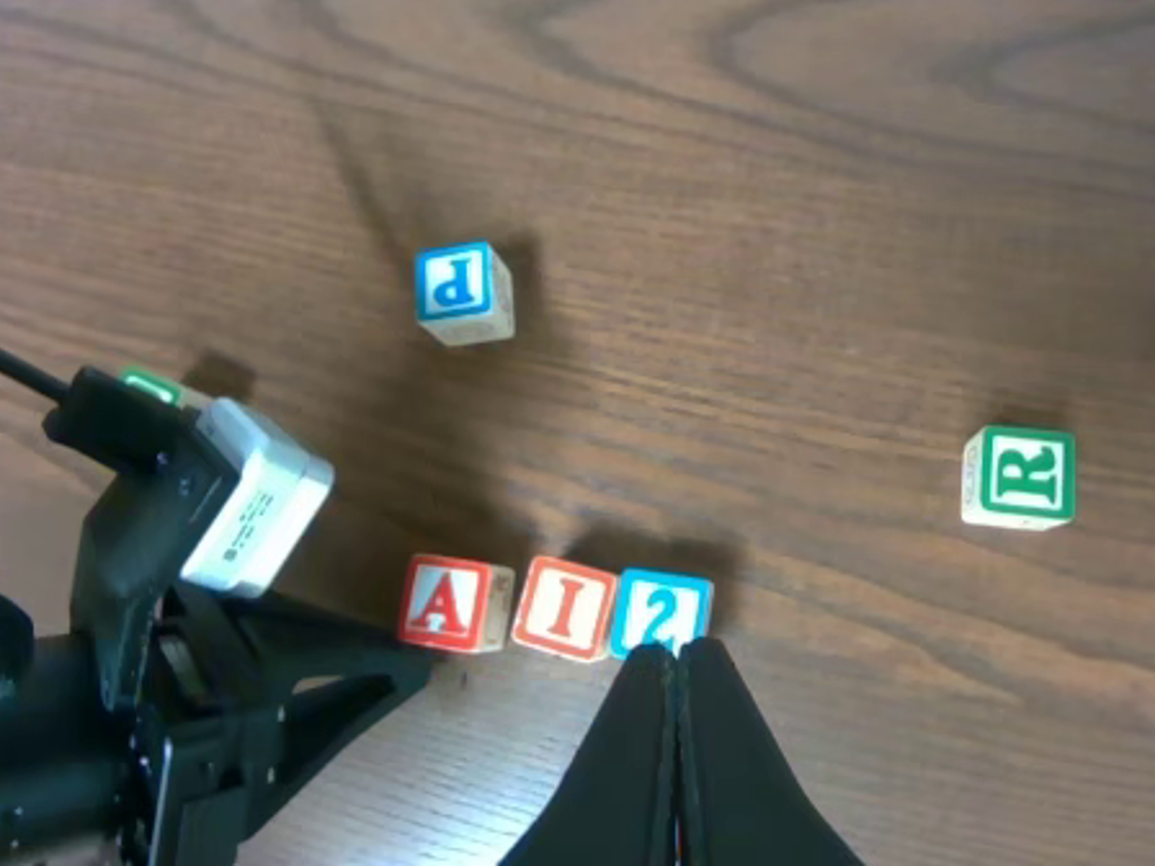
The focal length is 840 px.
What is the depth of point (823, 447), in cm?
31.6
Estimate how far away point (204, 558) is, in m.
0.215
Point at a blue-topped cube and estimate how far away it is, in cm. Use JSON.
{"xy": [663, 599], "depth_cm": 28.0}
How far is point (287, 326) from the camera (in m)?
0.359
